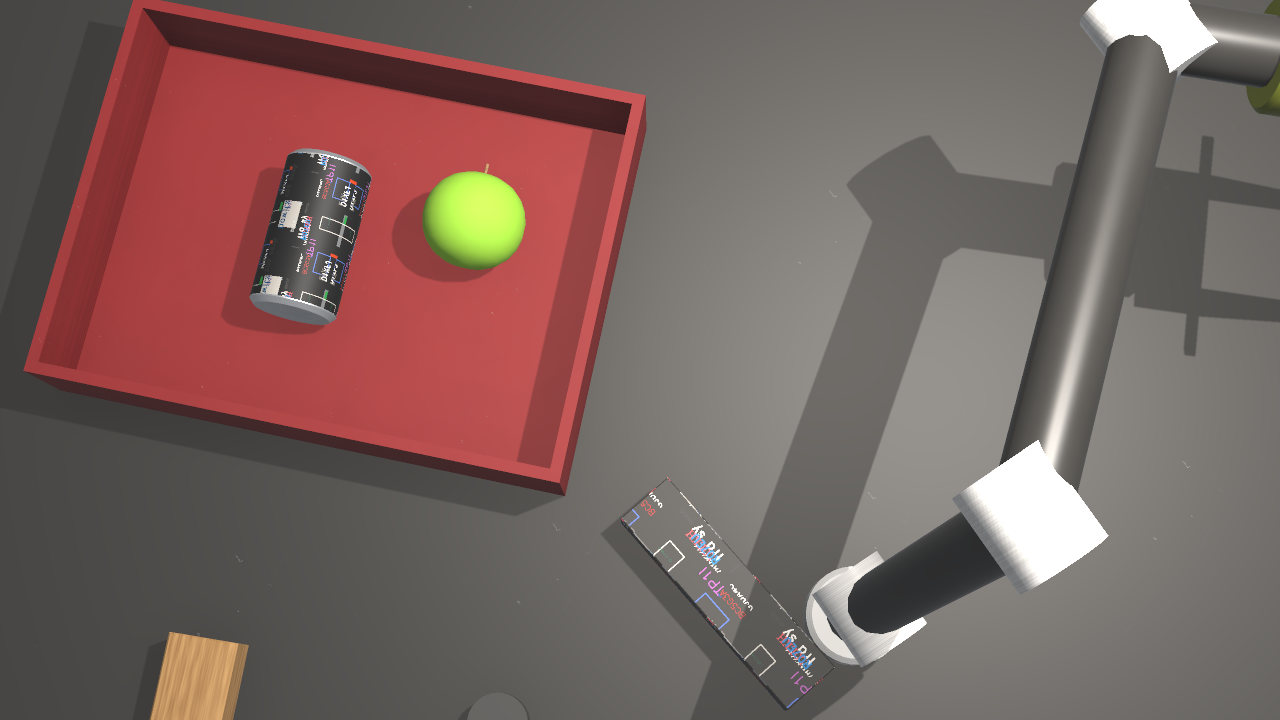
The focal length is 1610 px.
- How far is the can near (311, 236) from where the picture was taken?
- 1.20 m
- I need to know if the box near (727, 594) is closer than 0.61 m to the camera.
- No
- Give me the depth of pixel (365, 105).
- 1.29 m
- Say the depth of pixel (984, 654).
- 1.20 m
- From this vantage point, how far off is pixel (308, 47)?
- 1.24 m
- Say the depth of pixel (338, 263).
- 1.21 m
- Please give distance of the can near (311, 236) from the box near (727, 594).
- 0.41 m
